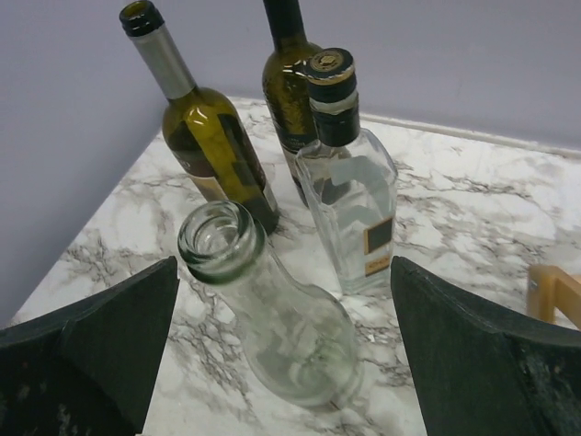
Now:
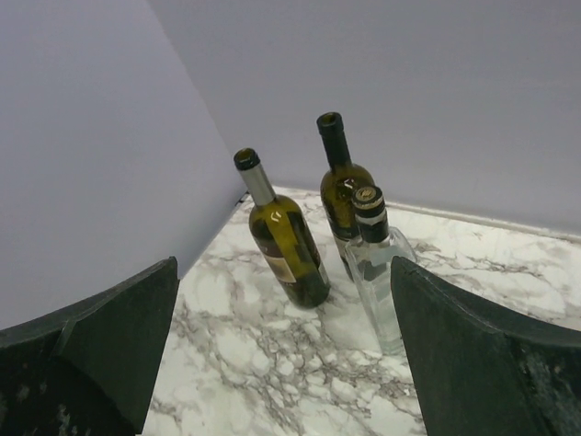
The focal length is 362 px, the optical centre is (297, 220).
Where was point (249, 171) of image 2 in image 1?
[147, 38]
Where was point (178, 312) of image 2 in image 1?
[94, 252]
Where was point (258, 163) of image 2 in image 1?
[161, 25]
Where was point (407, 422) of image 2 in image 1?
[372, 373]
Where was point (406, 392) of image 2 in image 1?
[371, 338]
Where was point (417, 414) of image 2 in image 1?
[384, 363]
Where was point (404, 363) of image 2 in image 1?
[369, 305]
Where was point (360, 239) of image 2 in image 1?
[317, 144]
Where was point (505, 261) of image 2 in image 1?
[488, 181]
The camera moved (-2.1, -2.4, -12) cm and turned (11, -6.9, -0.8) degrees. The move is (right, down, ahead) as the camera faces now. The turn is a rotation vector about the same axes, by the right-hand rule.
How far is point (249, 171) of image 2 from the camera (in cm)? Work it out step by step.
Match in image 1: (147, 38)
Lens distortion: small
Corrected for the turn = (147, 38) rotated by (-11, 6.9, 0.8) degrees = (206, 122)
Disparity in y = 122 - 171 = -49 px
Pixels from centre = 122 - 220 = -98 px
Depth = (focal length * move down - pixels from centre * move ahead) / disparity = (362 * (-2.4) - (-98) * (-12)) / (-49) = (-868.8 - 1176) / (-49) = -2044.8 / (-49) = 41.7 cm
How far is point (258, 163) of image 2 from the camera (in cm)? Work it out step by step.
Match in image 1: (161, 25)
Lens distortion: small
Corrected for the turn = (161, 25) rotated by (-11, 6.9, 0.8) degrees = (219, 111)
Disparity in y = 111 - 163 = -52 px
Pixels from centre = 111 - 220 = -109 px
Depth = (focal length * move down - pixels from centre * move ahead) / disparity = (362 * (-2.4) - (-109) * (-12)) / (-52) = (-868.8 - 1308) / (-52) = -2176.8 / (-52) = 41.9 cm
